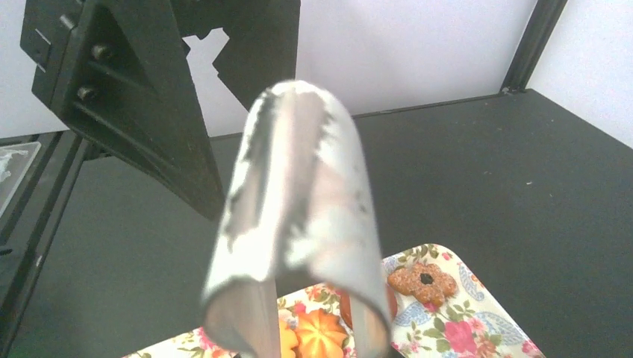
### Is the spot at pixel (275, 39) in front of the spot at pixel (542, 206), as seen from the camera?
yes

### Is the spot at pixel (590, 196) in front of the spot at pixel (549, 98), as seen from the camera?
yes

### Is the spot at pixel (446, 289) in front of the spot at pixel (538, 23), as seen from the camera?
yes

